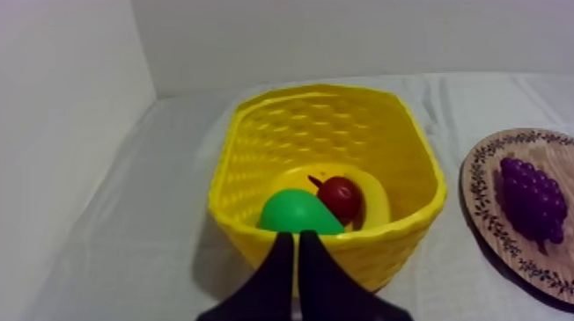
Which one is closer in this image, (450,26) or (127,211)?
(127,211)

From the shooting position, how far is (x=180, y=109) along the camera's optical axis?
2.222 ft

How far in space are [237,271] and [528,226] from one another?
0.320 meters

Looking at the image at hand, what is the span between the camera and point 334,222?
0.317m

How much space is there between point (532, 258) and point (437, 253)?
4.19 inches

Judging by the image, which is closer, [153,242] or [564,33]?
[153,242]

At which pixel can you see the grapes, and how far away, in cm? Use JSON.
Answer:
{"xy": [533, 199], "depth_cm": 29.1}

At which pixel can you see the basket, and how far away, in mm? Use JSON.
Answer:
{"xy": [398, 235], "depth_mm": 227}

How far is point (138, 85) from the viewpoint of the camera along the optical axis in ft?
2.155

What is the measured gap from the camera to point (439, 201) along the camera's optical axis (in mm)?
240

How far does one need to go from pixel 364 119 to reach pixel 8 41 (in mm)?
478

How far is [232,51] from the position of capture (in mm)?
673

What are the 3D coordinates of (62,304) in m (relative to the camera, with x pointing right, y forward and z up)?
(-0.280, 0.327, -0.178)

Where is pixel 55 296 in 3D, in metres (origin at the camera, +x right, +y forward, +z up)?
(-0.297, 0.337, -0.174)

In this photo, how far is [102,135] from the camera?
0.533 m

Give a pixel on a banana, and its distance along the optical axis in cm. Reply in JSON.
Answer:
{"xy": [371, 194], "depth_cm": 37.4}

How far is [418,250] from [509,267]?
0.100 metres

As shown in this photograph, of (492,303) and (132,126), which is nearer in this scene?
(492,303)

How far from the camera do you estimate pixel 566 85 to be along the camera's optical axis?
542 mm

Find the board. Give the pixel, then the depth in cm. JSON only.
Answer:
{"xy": [485, 235], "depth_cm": 30.8}

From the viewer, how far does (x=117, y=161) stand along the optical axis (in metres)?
0.559
